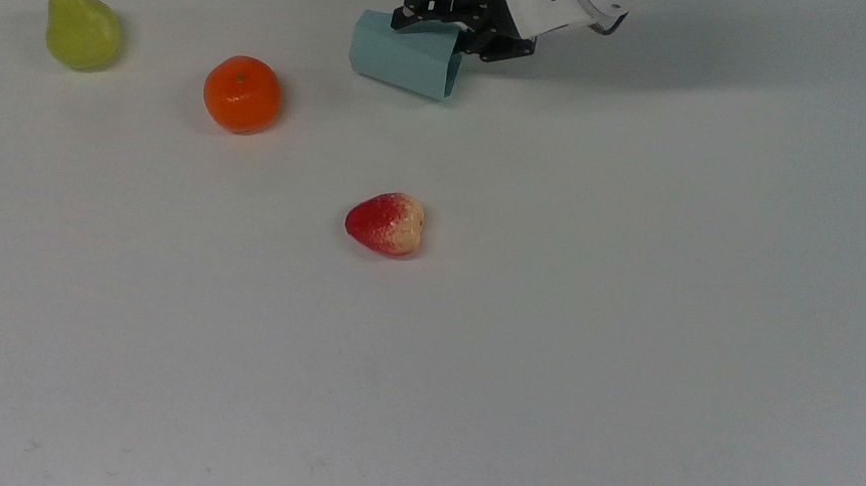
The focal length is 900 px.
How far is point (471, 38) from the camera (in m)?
0.90
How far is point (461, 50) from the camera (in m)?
0.90
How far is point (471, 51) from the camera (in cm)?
89.5
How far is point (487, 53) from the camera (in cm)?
89.6
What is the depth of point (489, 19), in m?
0.84
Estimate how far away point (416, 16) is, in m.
0.86
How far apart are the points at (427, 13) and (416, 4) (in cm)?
1.6
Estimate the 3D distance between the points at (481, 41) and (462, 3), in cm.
5.7
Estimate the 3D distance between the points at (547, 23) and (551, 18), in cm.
0.6
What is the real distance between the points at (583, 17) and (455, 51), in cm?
19.4
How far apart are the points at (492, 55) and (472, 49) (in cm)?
2.1
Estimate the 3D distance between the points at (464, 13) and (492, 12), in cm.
3.9
